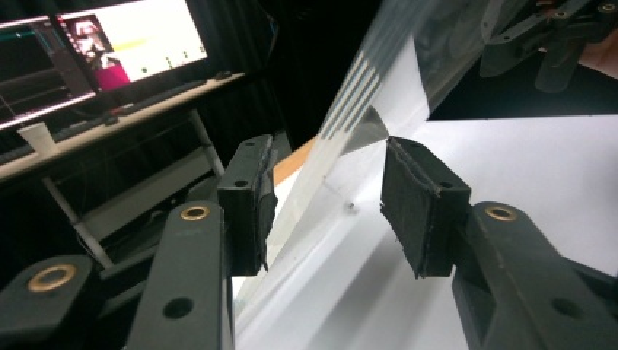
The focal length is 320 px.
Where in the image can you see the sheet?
(365,94)

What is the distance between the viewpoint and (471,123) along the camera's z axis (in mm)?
531

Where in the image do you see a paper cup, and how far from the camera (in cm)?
[35, 136], 103.3 cm

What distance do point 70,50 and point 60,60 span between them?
0.205 ft

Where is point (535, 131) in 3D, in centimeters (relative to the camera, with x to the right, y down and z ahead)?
(32.3, -6.2, 44.8)

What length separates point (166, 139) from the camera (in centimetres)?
179.5

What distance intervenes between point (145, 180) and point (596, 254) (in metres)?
1.819

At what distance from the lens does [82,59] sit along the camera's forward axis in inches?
55.74

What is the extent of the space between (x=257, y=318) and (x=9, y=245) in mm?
1627

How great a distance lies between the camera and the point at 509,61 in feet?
0.658

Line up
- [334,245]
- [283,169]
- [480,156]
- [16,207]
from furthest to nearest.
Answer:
1. [16,207]
2. [283,169]
3. [480,156]
4. [334,245]

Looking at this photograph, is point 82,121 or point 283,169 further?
point 82,121

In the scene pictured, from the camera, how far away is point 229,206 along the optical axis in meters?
0.082

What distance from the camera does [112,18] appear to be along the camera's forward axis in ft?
4.844

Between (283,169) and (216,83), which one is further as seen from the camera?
(216,83)

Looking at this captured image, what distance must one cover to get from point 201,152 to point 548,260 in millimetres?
1957

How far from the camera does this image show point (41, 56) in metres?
1.329

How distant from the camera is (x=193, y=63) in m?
1.795

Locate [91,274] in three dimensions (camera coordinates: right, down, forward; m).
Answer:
(-0.043, 0.020, 0.062)
